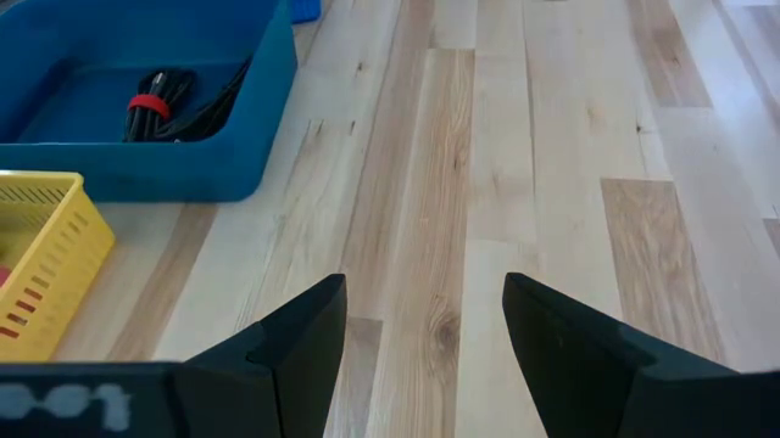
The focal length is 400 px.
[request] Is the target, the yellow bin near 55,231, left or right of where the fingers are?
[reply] The yellow bin? left.
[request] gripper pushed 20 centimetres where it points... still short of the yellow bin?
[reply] No.
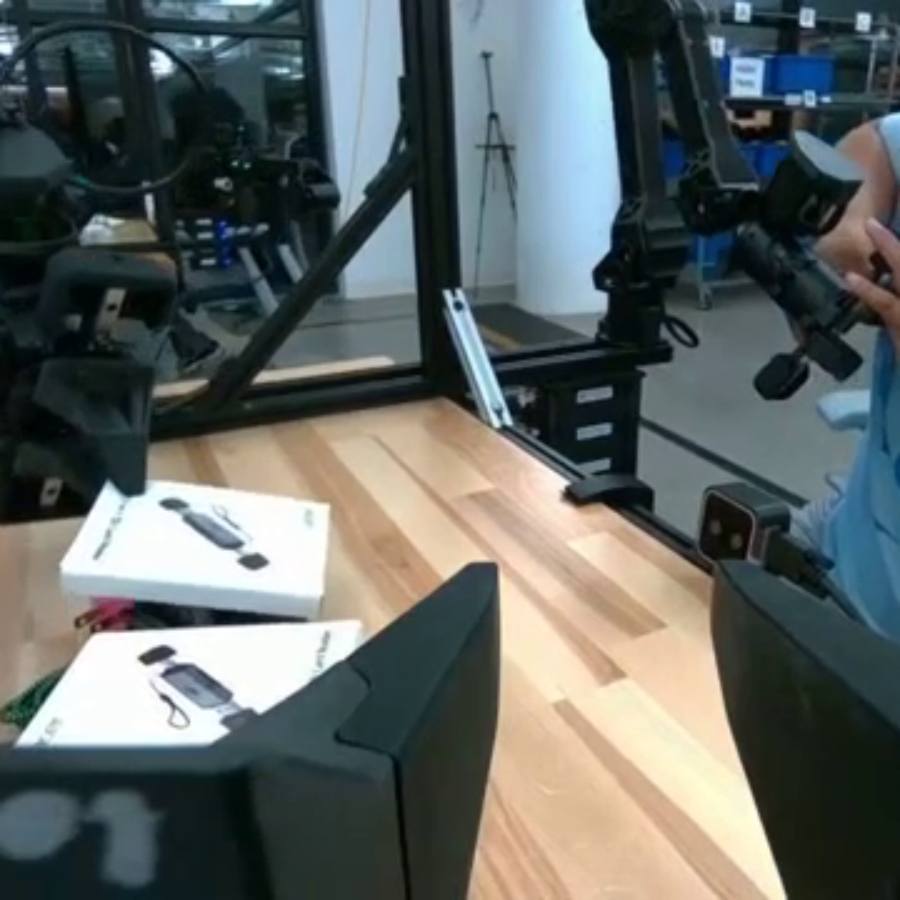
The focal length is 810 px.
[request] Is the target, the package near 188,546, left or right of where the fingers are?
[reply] The package near 188,546? left.
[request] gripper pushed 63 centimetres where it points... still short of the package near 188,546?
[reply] No.
